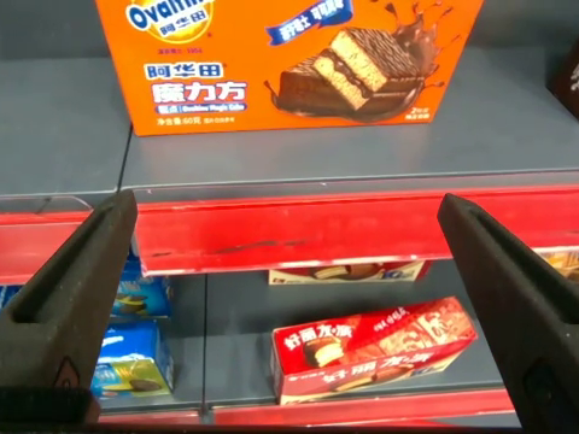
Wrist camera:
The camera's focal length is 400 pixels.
pixel of the orange box	288,60
